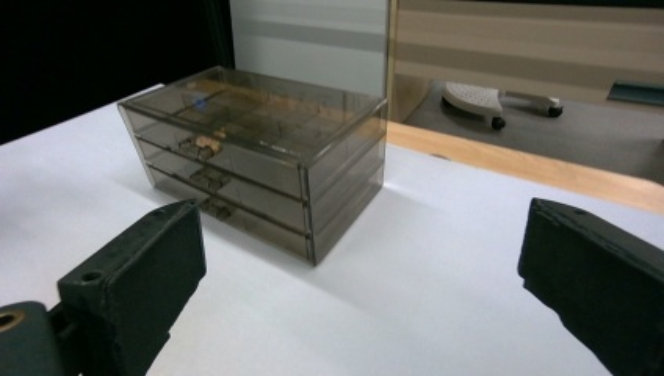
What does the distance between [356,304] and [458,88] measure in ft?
6.08

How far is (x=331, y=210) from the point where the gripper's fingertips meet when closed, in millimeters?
171

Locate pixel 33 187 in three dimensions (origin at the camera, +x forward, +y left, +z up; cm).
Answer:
(41.0, 36.1, 0.1)

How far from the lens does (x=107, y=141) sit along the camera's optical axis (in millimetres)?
493

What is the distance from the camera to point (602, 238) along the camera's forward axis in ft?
0.23

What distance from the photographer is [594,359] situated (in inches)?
8.72

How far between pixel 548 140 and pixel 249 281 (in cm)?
172.6

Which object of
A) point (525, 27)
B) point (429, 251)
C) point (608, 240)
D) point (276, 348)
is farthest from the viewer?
point (525, 27)

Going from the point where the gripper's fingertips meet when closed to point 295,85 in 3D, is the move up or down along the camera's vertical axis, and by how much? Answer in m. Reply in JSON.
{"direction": "up", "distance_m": 0.115}

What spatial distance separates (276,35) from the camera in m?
1.66

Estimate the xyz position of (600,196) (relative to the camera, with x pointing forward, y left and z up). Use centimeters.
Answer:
(37.6, -30.0, -1.0)

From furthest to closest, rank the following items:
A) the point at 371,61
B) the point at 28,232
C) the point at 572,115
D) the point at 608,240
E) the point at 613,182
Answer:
the point at 572,115, the point at 371,61, the point at 613,182, the point at 28,232, the point at 608,240

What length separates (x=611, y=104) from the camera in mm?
1159

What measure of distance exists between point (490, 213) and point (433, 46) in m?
1.22

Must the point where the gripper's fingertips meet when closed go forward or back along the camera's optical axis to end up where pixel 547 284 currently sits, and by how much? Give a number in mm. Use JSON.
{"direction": "back", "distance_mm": 31}

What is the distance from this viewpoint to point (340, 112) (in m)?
0.34

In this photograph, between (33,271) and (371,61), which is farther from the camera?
(371,61)

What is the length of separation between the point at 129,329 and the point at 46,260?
0.34 m

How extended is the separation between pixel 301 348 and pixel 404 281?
97mm

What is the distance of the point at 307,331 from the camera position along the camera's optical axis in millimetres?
246

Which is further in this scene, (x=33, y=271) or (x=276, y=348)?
(x=33, y=271)

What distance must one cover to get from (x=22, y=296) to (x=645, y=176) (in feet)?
6.03

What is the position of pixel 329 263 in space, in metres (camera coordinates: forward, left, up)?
(0.295, 0.002, -0.066)

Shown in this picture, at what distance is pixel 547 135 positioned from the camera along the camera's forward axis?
1.62 meters

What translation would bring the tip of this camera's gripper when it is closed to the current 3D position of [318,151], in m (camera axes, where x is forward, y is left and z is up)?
(0.131, 0.018, 0.033)

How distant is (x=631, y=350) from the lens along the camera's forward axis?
6.3cm

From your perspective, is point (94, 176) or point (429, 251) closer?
point (429, 251)
